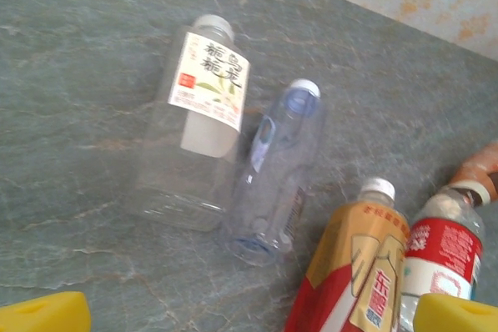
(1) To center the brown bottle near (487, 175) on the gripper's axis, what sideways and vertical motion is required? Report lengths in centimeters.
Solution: The gripper should go 26.7 cm right and 7.7 cm down.
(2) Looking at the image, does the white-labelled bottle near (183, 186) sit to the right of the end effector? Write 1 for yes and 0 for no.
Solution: 0
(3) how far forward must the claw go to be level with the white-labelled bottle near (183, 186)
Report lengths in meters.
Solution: It's 0.123 m.
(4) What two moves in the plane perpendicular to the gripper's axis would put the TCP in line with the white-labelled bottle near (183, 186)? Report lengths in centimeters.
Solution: You'd move 4.5 cm left and 2.1 cm down.
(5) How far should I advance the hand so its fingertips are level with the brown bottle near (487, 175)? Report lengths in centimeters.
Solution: Around 27.2 cm to go.
